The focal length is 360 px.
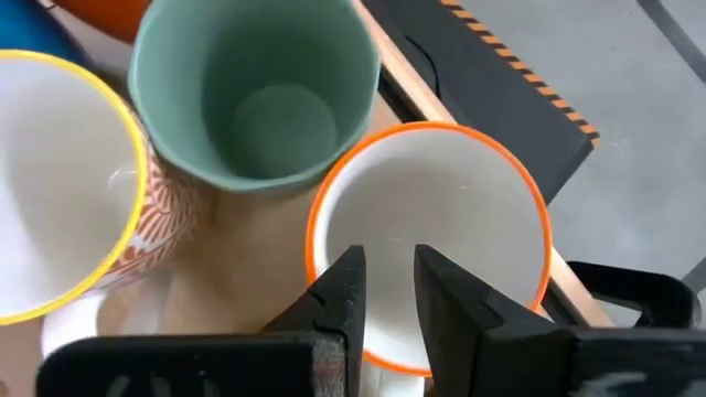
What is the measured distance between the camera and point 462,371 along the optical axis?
6.9cm

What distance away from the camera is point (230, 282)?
0.21 m

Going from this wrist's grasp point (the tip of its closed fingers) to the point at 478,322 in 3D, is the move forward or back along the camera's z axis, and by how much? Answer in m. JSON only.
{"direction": "back", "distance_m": 0.046}

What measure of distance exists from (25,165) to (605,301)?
38.7 cm

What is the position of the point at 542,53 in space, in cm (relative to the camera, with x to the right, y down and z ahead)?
(61.2, -49.4, 119.3)

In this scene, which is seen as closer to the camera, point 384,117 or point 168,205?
point 168,205

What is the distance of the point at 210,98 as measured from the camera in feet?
0.60

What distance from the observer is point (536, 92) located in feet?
3.76

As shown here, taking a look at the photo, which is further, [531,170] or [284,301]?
[531,170]

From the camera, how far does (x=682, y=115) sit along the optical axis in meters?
1.21

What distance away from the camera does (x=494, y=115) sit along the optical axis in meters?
1.12

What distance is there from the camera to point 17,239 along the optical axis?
14.9cm

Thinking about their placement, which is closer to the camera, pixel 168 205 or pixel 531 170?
pixel 168 205

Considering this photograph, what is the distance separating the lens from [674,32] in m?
1.25

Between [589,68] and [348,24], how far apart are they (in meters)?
1.38

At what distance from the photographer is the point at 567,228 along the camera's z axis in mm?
1135

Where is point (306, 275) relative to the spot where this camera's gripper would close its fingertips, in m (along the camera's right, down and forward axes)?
(-0.043, 0.027, 0.109)

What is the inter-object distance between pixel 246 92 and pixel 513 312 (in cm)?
19.4

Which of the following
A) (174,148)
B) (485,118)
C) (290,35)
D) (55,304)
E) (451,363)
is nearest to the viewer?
(451,363)

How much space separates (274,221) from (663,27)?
163.8 cm

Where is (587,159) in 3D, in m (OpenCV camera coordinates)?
(0.745, -0.136, 1.165)

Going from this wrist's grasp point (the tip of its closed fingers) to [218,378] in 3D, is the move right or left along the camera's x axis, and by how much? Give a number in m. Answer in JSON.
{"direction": "left", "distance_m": 0.025}

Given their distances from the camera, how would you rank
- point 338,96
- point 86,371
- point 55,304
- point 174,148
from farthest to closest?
point 338,96
point 174,148
point 55,304
point 86,371

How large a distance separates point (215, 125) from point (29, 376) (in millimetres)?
220

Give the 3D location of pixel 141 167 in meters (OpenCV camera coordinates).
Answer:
(-0.069, -0.011, 0.113)

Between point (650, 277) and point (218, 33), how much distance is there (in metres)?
0.34

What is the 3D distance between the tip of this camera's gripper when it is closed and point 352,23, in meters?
0.09
